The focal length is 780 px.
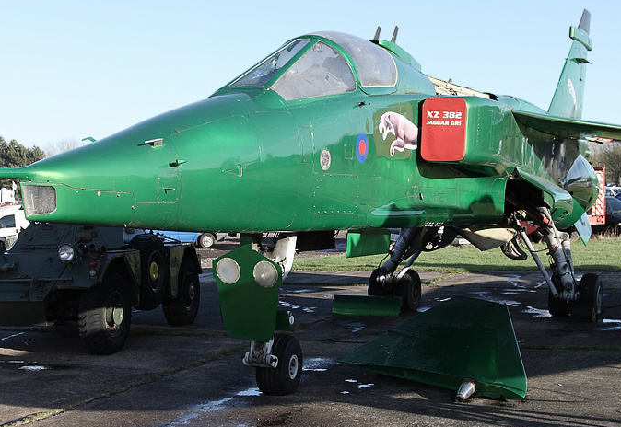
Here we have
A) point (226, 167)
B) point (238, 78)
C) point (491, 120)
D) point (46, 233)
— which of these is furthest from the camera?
point (46, 233)

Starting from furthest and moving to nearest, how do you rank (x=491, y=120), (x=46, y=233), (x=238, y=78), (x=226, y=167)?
(x=46, y=233) → (x=491, y=120) → (x=238, y=78) → (x=226, y=167)

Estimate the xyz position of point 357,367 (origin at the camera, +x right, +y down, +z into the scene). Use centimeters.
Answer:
(48, 156, 796)

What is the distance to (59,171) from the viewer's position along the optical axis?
16.9 feet

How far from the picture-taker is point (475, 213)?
27.4 feet

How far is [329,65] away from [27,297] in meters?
4.79

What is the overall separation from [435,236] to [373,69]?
17.2 feet

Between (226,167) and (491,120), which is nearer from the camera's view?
(226,167)

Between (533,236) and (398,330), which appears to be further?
(533,236)

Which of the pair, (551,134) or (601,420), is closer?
(601,420)

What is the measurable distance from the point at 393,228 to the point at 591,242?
20.6m

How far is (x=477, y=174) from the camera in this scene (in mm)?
8341

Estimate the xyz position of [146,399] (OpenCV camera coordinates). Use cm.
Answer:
(-154, 174, 737)

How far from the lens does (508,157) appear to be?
354 inches

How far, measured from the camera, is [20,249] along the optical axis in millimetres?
9691

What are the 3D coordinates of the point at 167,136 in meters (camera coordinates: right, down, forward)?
(-1.04, -0.56, 5.67)

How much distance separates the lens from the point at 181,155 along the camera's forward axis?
18.5 ft

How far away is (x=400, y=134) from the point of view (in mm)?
7456

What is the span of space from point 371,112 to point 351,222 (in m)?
1.03

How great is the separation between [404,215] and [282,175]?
5.71 feet

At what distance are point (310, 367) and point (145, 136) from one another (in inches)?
158

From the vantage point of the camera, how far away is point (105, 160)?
537 centimetres

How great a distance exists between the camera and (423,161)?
776cm
